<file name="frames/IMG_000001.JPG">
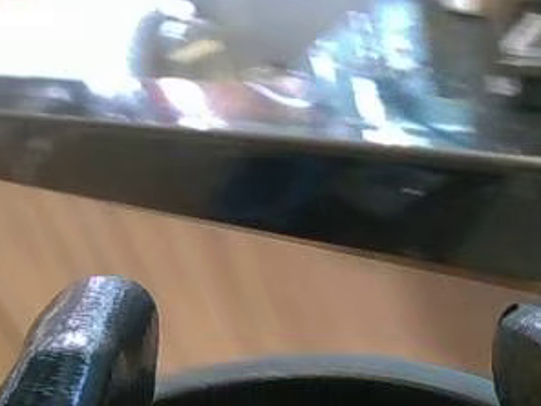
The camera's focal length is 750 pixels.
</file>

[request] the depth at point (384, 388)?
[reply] approx. 232 mm
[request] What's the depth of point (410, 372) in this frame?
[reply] approx. 226 mm
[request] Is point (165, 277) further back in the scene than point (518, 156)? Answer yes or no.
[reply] yes
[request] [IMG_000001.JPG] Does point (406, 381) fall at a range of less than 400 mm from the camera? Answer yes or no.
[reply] yes
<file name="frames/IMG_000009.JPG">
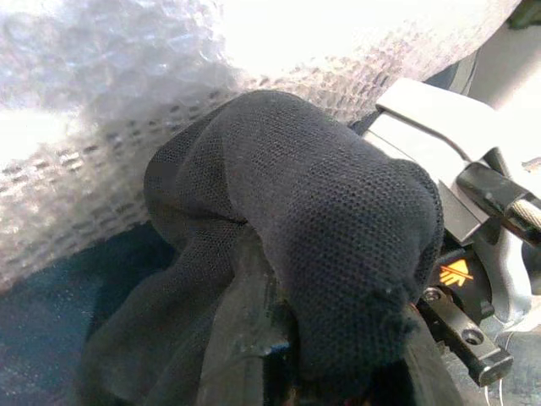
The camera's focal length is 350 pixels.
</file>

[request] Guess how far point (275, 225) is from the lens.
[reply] approx. 60 mm
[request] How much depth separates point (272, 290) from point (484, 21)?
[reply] approx. 151 mm
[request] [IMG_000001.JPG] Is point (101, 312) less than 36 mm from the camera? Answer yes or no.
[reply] no
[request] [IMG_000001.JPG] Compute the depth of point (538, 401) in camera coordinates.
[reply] approx. 89 mm
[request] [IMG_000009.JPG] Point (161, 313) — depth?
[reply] approx. 121 mm
